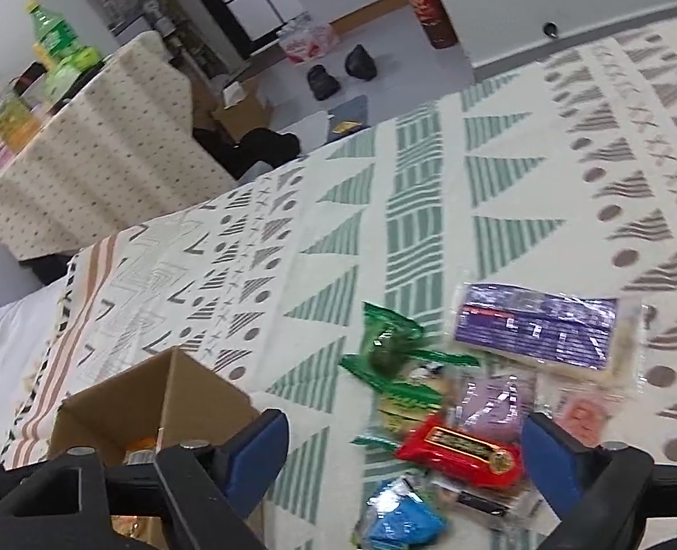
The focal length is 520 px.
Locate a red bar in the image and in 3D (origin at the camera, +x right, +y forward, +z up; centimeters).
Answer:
(457, 451), at (6.0, 25.2, -9.1)

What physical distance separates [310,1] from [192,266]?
2340 millimetres

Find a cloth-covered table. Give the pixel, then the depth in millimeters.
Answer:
(102,162), 921 millimeters

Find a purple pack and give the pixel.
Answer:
(535, 326)

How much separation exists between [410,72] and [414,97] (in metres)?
0.21

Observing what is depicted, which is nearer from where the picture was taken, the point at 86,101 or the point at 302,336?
the point at 302,336

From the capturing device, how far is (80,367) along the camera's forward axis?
0.67 meters

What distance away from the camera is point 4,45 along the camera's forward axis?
1496mm

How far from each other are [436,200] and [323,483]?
10.52 inches

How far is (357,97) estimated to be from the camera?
1887 mm

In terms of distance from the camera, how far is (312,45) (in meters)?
2.44

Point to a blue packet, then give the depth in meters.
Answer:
[402,521], 0.248 meters

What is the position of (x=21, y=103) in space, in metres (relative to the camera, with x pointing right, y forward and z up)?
(-0.640, 0.854, 0.339)

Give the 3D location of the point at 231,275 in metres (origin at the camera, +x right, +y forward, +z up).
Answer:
(-0.122, 0.588, 0.000)

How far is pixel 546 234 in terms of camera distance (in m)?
0.36

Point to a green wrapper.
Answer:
[388,350]

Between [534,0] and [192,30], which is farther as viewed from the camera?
[192,30]

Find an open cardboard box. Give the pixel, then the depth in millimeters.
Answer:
(193, 400), 317 millimeters

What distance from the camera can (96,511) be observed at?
0.07 m

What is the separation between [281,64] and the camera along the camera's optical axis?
9.041ft

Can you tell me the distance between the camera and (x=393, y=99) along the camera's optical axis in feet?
5.67

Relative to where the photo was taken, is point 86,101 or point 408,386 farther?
point 86,101

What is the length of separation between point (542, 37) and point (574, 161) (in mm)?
1245
